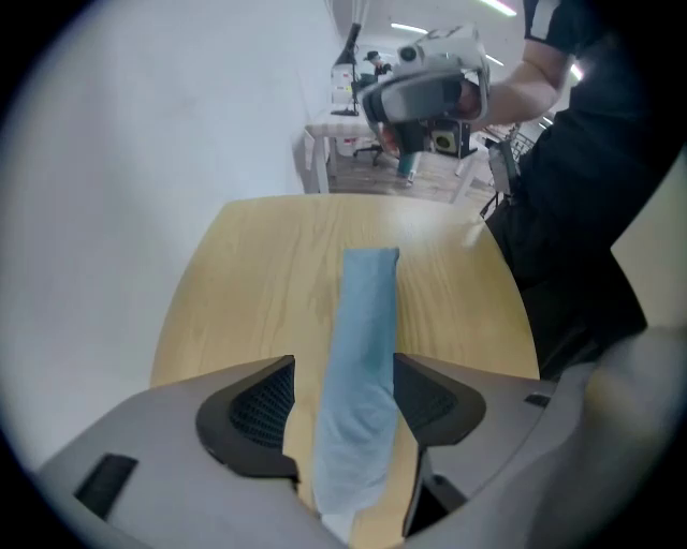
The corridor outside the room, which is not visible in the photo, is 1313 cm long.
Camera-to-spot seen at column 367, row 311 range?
0.20 meters
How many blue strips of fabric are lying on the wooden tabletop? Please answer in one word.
One
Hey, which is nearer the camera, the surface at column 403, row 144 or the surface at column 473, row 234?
the surface at column 403, row 144
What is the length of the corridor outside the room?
The corridor outside the room is 1313 cm long.
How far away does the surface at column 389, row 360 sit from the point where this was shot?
0.17 meters
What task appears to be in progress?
Handling or folding a cloth
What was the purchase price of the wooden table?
The photo does not show what the table cost, so its price cannot be determined.
